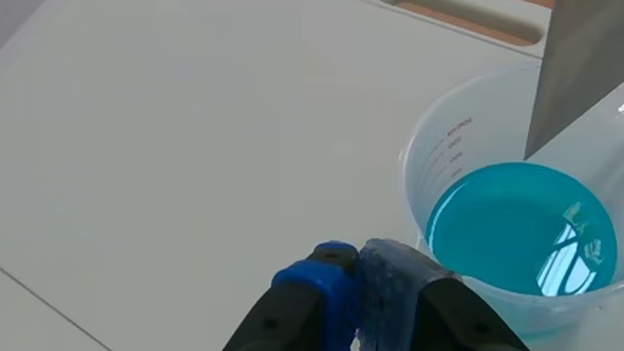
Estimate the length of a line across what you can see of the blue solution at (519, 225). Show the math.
Actual size ~ 7.9 cm
Opposite edges: (439, 199), (617, 258)
Size in pixels = sqrt((617 - 439)**2 + (258 - 199)**2) = 188 px
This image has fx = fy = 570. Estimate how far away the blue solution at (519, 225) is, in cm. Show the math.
Distance from the camera = focal length * actual size / size in pixels = 570 * 7.9 / 188 = 24.0 cm
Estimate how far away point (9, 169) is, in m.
0.345
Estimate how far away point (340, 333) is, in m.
0.118
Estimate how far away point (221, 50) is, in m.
0.348
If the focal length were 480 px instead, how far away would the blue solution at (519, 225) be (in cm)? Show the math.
Distance from the camera = focal length * actual size / size in pixels = 480 * 7.9 / 188 = 20.2 cm
